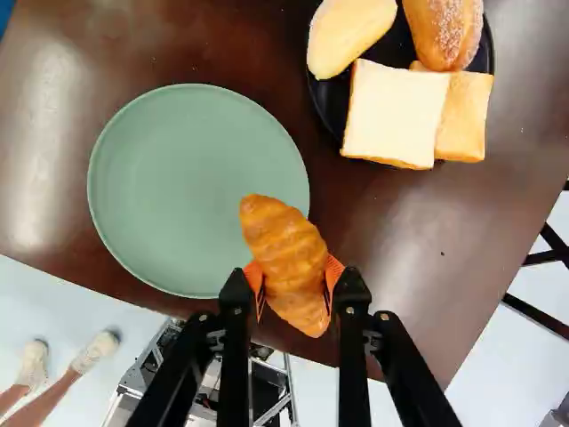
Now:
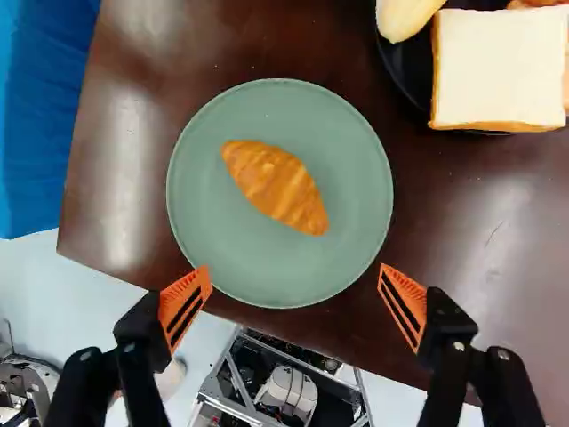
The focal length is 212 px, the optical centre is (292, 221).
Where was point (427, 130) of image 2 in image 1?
[340, 156]
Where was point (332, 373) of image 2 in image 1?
[264, 359]
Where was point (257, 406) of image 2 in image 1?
hidden
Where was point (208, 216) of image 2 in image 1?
[135, 207]
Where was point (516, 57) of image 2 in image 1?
[405, 110]
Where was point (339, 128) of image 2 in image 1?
[269, 142]
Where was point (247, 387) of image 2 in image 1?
hidden
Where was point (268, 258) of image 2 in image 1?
[195, 251]
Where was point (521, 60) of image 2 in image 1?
[408, 113]
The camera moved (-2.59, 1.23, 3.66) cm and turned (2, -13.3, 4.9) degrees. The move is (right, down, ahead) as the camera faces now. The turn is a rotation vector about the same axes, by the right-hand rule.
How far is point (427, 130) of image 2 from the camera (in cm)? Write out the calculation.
Same point in image 1: (340, 156)
Lens distortion: small
With the camera's turn undone = (340, 156) rotated by (-2, 13.3, -4.9) degrees = (389, 153)
Disparity in x = 389 - 427 = -38 px
Pixels from centre = 389 - 292 = 97 px
Depth = (focal length * move right - pixels from centre * move ahead) / disparity = (212 * (-2.59) - 97 * 3.66) / (-38) = (-549.08 - 355.02) / (-38) = -904.1 / (-38) = 23.8 cm
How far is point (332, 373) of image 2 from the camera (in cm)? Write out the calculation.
Same point in image 1: (264, 359)
Lens distortion: small
With the camera's turn undone = (264, 359) rotated by (-2, 13.3, -4.9) degrees = (326, 370)
Disparity in x = 326 - 332 = -6 px, too small to triangulate
Estimated depth: about 96.9 cm
